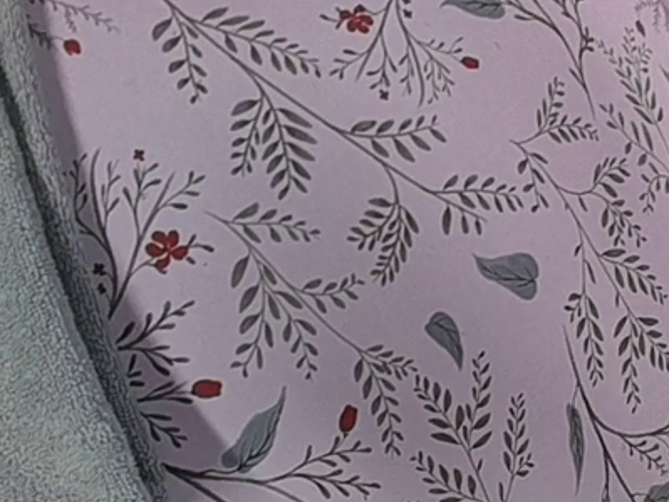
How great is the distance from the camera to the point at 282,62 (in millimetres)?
200

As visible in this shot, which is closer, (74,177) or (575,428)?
(74,177)

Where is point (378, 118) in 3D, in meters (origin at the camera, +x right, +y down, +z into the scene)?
(0.016, -0.049, 0.209)

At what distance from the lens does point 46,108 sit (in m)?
0.172

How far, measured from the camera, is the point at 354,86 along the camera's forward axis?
0.208m

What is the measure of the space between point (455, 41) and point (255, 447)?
6.95 inches

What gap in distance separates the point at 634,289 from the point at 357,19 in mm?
172

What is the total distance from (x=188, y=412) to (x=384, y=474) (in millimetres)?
74

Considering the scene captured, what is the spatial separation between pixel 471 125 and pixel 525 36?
0.191ft

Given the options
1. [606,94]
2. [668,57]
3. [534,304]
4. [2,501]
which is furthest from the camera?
[668,57]

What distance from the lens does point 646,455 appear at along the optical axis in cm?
23.6

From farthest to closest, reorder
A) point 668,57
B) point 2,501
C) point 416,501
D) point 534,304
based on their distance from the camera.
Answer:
point 668,57 → point 534,304 → point 416,501 → point 2,501

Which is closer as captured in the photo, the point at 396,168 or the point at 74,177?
the point at 74,177

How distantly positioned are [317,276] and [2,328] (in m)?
0.107

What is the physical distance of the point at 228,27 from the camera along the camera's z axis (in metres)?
0.196

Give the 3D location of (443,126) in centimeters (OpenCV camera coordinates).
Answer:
(4.2, -4.9, 21.8)

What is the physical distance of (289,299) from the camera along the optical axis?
0.629 feet

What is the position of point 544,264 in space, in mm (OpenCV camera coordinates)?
(87, 5, 226)

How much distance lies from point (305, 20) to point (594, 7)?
0.156m

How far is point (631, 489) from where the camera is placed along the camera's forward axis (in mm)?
232

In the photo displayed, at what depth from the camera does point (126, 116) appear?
0.181 metres

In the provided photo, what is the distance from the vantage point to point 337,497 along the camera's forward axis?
18.9cm

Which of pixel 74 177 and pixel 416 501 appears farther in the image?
pixel 416 501
